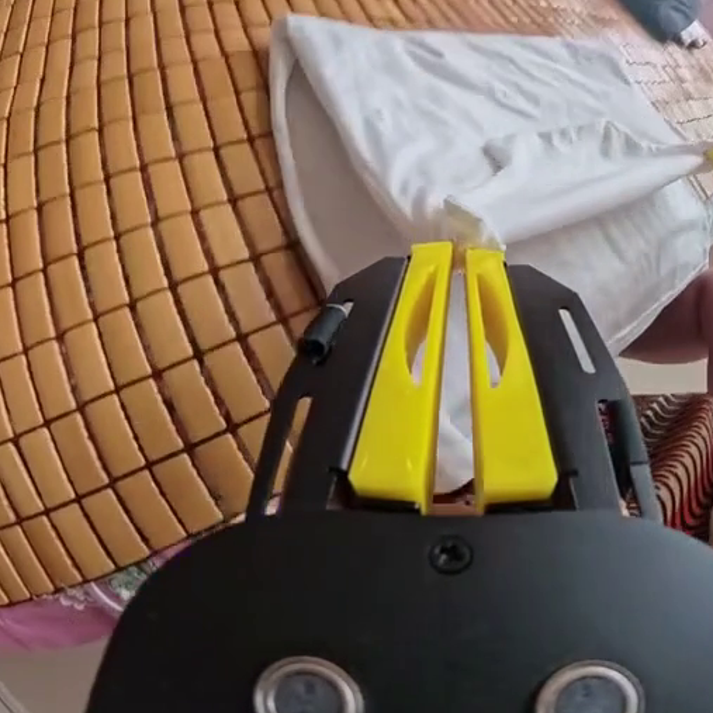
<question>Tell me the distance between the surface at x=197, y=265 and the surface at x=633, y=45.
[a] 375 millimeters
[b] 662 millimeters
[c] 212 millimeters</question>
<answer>b</answer>
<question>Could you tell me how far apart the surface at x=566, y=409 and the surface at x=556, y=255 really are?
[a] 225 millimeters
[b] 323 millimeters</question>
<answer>a</answer>
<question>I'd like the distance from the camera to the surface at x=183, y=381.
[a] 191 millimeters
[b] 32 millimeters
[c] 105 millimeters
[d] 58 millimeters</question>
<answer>a</answer>
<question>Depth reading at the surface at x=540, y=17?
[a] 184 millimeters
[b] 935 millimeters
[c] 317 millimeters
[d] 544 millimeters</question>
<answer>c</answer>
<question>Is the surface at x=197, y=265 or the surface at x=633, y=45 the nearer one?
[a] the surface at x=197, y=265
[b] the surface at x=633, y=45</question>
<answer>a</answer>
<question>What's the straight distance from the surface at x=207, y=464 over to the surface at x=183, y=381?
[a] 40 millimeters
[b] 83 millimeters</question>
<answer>a</answer>
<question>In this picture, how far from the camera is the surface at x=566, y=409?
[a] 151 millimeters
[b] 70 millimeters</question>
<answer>b</answer>
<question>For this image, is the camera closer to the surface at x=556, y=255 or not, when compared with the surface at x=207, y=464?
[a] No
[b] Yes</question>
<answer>a</answer>
